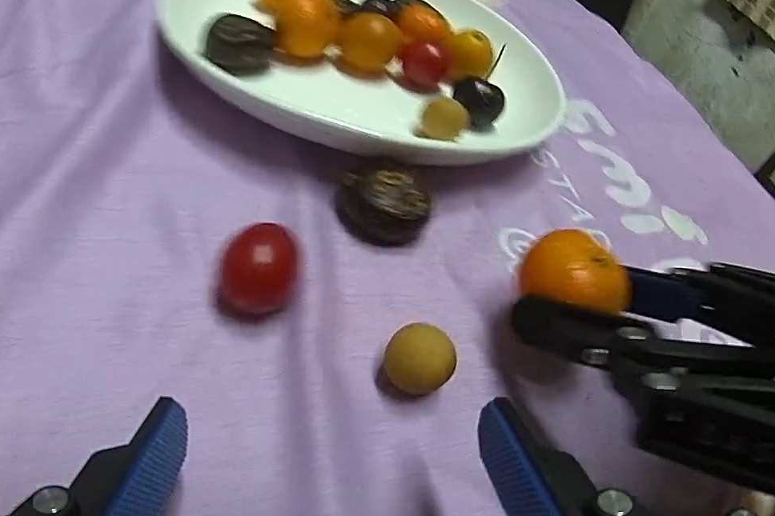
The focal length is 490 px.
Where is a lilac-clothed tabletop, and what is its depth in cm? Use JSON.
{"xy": [11, 214], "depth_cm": 16.2}
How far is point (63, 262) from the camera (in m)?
0.161
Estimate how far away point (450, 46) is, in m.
0.275
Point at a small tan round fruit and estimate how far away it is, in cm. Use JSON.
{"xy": [419, 358], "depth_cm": 15.1}
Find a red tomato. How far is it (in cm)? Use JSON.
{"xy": [257, 269], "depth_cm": 15.7}
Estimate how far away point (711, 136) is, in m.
0.385
